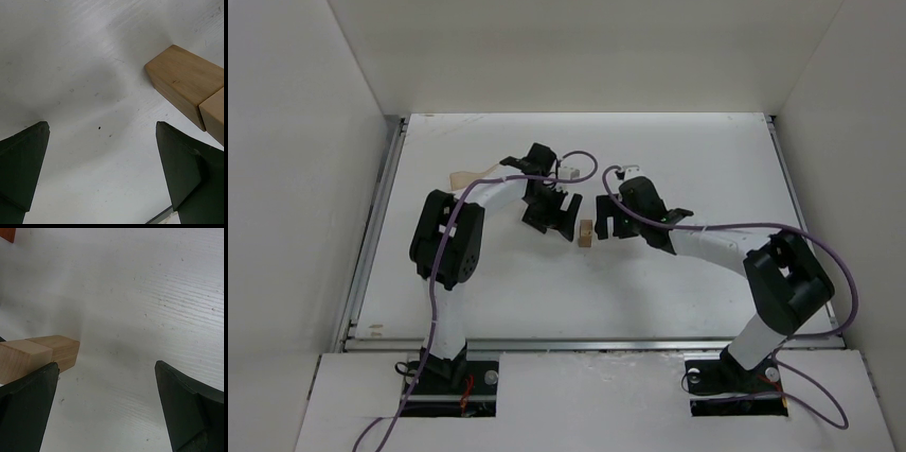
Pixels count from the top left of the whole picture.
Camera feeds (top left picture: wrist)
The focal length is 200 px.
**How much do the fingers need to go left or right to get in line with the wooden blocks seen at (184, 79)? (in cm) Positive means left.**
-5.2

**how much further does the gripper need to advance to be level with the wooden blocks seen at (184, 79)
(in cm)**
0.7

